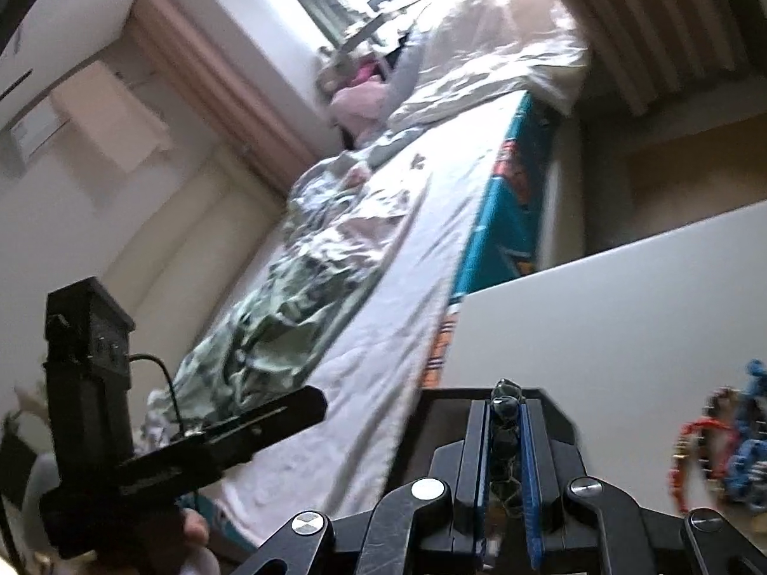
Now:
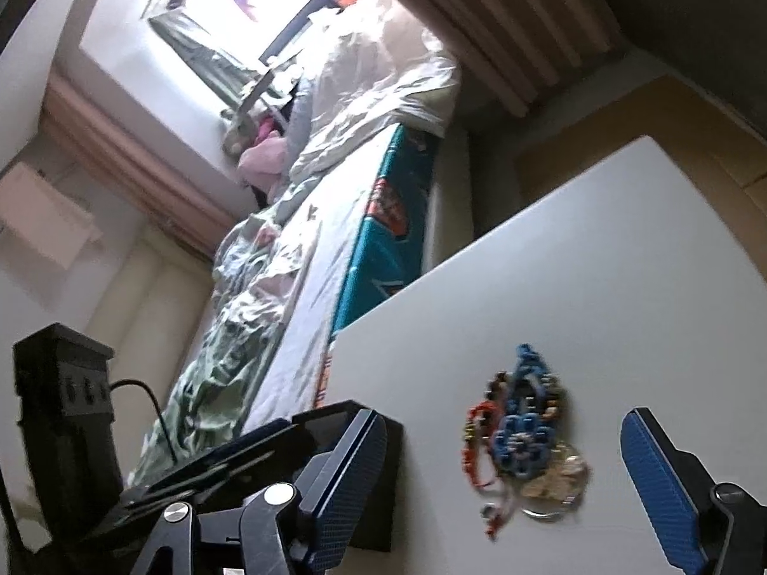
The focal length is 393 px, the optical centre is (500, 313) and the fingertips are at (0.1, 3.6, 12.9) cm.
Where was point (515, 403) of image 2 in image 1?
[746, 425]
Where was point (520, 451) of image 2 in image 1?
[764, 482]
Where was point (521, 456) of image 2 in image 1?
[763, 487]
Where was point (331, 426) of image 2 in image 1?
[459, 410]
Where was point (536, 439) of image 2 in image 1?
out of view
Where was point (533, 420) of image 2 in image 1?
out of view
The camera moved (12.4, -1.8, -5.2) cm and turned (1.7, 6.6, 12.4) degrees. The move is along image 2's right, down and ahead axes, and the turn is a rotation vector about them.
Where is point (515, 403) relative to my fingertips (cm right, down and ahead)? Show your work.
Match in image 1: (746, 425)
Lens distortion: too large to triangulate
Depth by eye ≈ 25.8 cm
Right of the camera = (x - centre x) × depth / focal length = (515 - 500) × 25.8 / 393 = 1.0 cm
Down from the camera = (y - centre y) × depth / focal length = (403 - 313) × 25.8 / 393 = 5.9 cm
Offset = (right, down, depth) - fingertips = (1.0, 5.9, 25.8) - (0.1, 3.6, 12.9) = (0.9, 2.3, 12.9) cm
Between the fingers? no
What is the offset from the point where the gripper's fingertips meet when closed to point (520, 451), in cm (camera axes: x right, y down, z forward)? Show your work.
Match in image 1: (764, 482)
Lens distortion: too large to triangulate
Depth by eye ≈ 22.3 cm
Right of the camera ≈ 1.2 cm
Down from the camera ≈ 8.2 cm
Offset = (right, down, depth) - fingertips = (1.2, 8.2, 22.3) - (0.1, 3.6, 12.9) = (1.1, 4.6, 9.4) cm
Between the fingers? no
